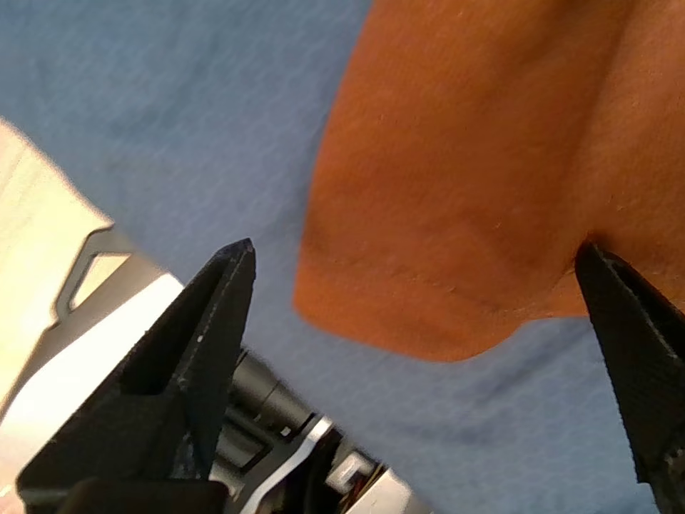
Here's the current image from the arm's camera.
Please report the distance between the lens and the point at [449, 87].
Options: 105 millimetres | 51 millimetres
105 millimetres

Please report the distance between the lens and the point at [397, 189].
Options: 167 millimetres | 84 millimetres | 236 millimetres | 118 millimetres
118 millimetres

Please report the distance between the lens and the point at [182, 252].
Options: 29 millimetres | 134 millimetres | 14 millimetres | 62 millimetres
134 millimetres

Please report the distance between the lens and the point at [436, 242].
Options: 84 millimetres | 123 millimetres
123 millimetres

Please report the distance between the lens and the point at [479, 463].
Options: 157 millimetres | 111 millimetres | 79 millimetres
157 millimetres

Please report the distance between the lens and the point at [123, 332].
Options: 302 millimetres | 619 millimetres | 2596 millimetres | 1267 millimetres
619 millimetres

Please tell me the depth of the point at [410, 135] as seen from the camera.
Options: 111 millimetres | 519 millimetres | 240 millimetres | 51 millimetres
111 millimetres

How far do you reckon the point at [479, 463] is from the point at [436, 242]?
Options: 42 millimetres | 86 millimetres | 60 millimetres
86 millimetres

